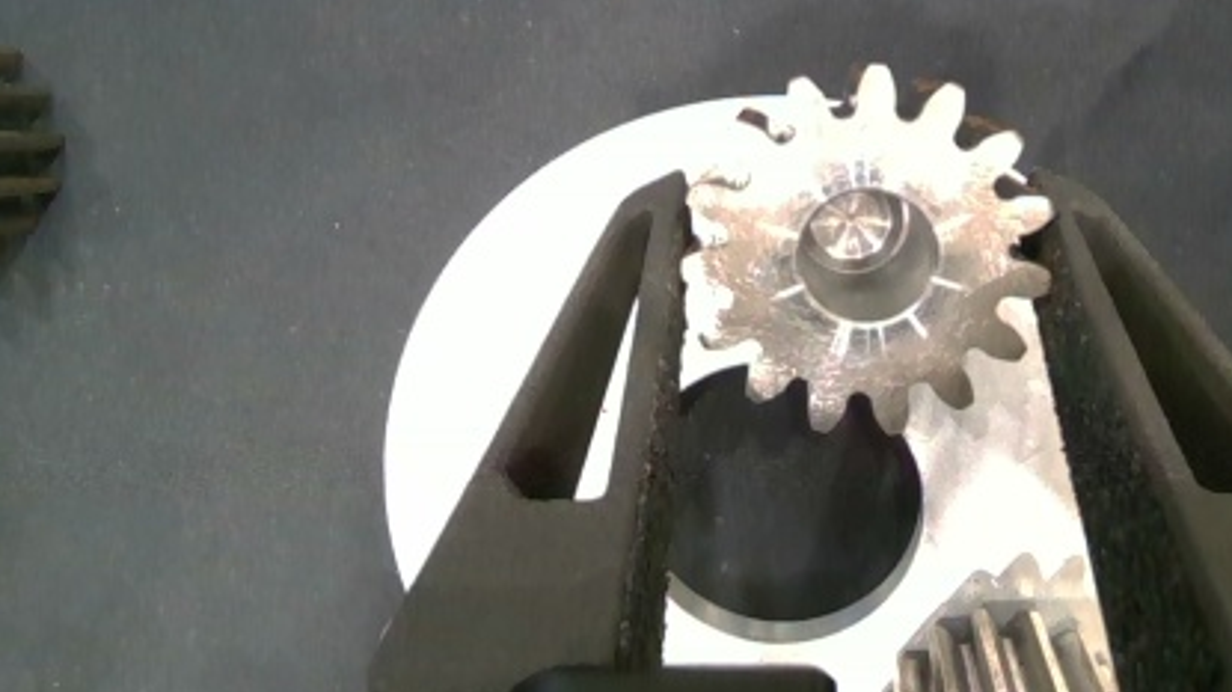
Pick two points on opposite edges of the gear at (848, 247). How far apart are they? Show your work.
Actual size ~ 3.7 cm
Opposite edges: (698, 235), (1029, 262)
Size in the image = sqrt((1029 - 698)**2 + (262 - 235)**2) = 332 px
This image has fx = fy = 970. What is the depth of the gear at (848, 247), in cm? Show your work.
Depth = focal length * actual size / size in the image = 970 * 3.7 / 332 = 10.8 cm
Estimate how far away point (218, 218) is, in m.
0.173
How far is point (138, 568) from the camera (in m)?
0.185
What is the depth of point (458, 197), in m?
0.168
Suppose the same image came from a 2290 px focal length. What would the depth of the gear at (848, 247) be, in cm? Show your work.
Depth = focal length * actual size / size in the image = 2290 * 3.7 / 332 = 25.5 cm
